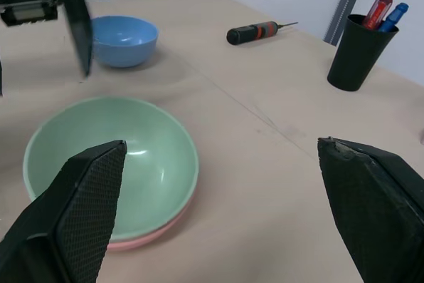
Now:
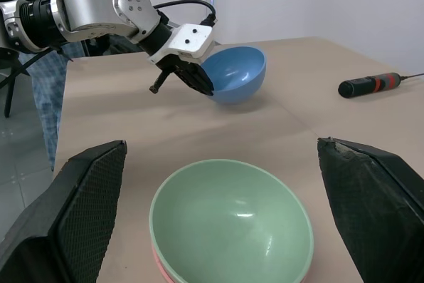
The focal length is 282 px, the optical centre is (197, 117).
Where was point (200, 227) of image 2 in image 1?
hidden
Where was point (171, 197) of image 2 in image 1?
[60, 148]
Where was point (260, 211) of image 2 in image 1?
[156, 150]
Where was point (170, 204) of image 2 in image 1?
[59, 156]
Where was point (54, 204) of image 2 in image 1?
on the gripper
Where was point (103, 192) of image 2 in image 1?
on the gripper
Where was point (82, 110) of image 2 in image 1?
out of view
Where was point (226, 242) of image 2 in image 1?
[126, 184]
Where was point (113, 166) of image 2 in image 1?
on the gripper
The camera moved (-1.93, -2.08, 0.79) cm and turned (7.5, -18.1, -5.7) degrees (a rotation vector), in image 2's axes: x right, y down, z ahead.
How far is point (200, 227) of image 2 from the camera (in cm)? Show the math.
In image 1: hidden, so can't triangulate
Depth by eye ~ 28.2 cm
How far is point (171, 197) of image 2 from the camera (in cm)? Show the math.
In image 1: (60, 148)
Lens distortion: small
With the camera's turn undone = (60, 148) rotated by (-7.5, 18.1, 5.7) degrees = (153, 173)
Parallax in y = 173 - 197 = -24 px
Pixels from centre = 173 - 117 = 56 px
Depth = (focal length * move down - pixels from centre * move ahead) / parallax = (282 * (-2.08) - 56 * 0.79) / (-24) = (-586.56 - 44.24) / (-24) = -630.8 / (-24) = 26.3 cm
